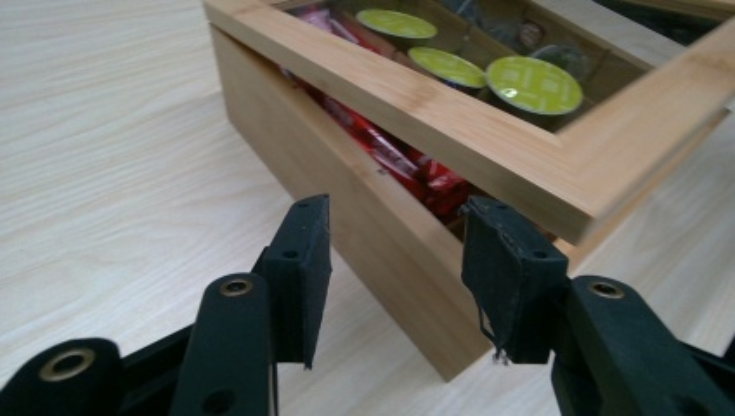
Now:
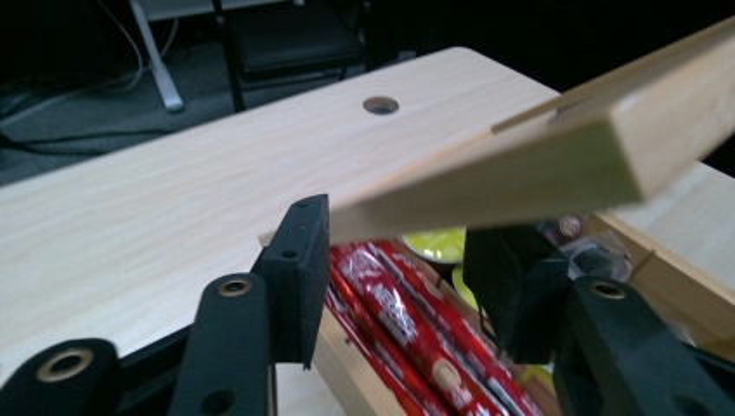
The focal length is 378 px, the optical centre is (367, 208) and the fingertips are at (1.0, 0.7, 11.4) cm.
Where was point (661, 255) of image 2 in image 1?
[615, 53]
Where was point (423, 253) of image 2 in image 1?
[379, 29]
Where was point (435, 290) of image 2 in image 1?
[391, 59]
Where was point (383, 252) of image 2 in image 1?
[337, 22]
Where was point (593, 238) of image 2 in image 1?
[554, 44]
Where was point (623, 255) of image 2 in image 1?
[580, 56]
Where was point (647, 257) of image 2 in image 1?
[602, 58]
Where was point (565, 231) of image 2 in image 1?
[526, 39]
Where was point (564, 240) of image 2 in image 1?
[524, 49]
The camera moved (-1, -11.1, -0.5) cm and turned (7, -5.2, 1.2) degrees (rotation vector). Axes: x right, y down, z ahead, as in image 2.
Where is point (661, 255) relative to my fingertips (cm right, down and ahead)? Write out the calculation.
In image 1: (615, 53)
Lens distortion: small
Corrected for the turn = (615, 53) rotated by (-7, 5.2, -1.2) degrees = (652, 91)
Disparity in y = 91 − 255 = -164 px
Pixels from centre = 91 − 208 = -117 px
Depth = (focal length × move down − pixels from centre × move ahead) ÷ disparity = (378 × (-11.1) − (-117) × (-0.5)) ÷ (-164) = (-4195.8 − 58.5) ÷ (-164) = -4254.3 ÷ (-164) = 25.9 cm
Right of the camera ≈ 20.4 cm
Down from the camera ≈ 3.3 cm
From the fingertips = (right, down, depth) − fingertips = (20.4, 3.3, 25.9) − (1.0, 0.7, 11.4) = (19.4, 2.6, 14.5) cm
Between the fingers? no
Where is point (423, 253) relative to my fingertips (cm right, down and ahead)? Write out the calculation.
In image 1: (379, 29)
Lens distortion: small
Corrected for the turn = (379, 29) rotated by (-7, 5.2, -1.2) degrees = (409, 81)
Disparity in y = 81 − 253 = -172 px
Pixels from centre = 81 − 208 = -127 px
Depth = (focal length × move down − pixels from centre × move ahead) ÷ disparity = (378 × (-11.1) − (-127) × (-0.5)) ÷ (-172) = (-4195.8 − 63.5) ÷ (-172) = -4259.3 ÷ (-172) = 24.8 cm
Right of the camera = (x − centre x) × depth ÷ focal length = (423 − 367) × 24.8 ÷ 378 = 3.7 cm
Down from the camera = (y − centre y) × depth ÷ focal length = (253 − 208) × 24.8 ÷ 378 = 3.0 cm
From the fingertips = (right, down, depth) − fingertips = (3.7, 3.0, 24.8) − (1.0, 0.7, 11.4) = (2.7, 2.3, 13.4) cm
Between the fingers? no
